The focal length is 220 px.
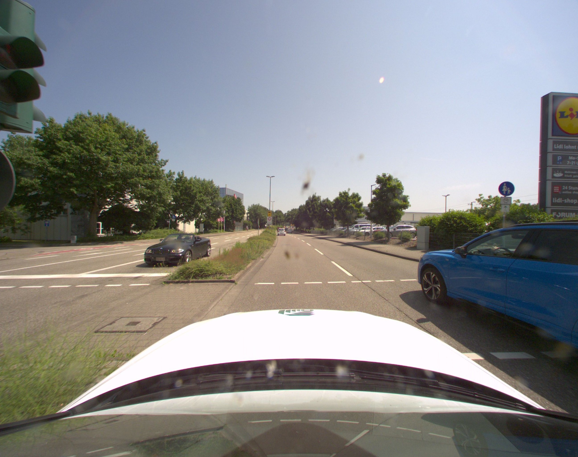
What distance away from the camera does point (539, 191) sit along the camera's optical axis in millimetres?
10368

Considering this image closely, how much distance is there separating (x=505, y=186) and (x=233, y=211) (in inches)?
2736

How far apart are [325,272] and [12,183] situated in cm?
2879

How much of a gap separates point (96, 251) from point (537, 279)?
22.0m

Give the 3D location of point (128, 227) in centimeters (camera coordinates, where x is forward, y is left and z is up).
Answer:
(3388, 2577, -8)

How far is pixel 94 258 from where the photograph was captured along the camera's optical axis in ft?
37.9

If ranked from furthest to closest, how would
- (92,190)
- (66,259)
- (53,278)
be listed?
(92,190) > (66,259) > (53,278)

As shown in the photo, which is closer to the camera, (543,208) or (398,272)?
(398,272)

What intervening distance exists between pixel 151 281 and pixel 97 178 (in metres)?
26.2

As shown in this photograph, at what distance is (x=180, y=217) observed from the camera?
44.4m

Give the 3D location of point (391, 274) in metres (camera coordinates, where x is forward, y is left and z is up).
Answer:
(7.08, -3.21, -1.51)

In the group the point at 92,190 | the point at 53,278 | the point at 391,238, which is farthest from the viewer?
the point at 92,190

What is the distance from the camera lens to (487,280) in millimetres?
3166

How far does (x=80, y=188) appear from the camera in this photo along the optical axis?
22.3 meters

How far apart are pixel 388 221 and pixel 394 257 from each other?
988 centimetres

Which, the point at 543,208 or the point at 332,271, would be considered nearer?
the point at 332,271

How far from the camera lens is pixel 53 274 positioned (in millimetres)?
7537

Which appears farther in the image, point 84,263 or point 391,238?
point 391,238

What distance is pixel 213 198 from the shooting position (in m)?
55.3

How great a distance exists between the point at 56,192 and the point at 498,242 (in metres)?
38.8

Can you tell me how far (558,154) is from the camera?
1007 centimetres

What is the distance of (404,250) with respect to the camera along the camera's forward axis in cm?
1342

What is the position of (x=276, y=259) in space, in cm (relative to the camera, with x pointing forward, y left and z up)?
(1090, 83, -160)
